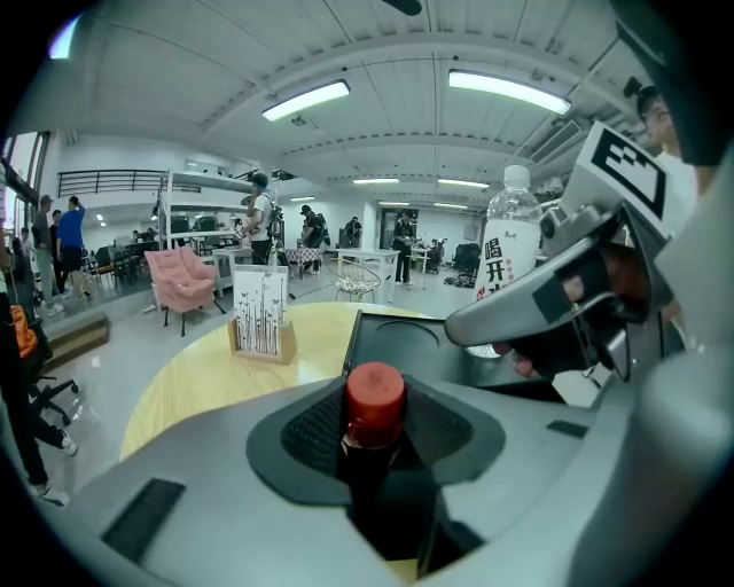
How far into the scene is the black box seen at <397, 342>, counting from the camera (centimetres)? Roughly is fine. Estimated at 21 cm.
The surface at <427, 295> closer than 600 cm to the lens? Yep
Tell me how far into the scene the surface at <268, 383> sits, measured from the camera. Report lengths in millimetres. About 196 mm from the camera.
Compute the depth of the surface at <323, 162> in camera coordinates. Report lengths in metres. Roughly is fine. About 3.61 m from the camera.
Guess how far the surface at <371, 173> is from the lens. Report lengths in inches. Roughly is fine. Approximately 171 in.
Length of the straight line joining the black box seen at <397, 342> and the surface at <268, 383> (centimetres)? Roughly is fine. Estimated: 18 cm.
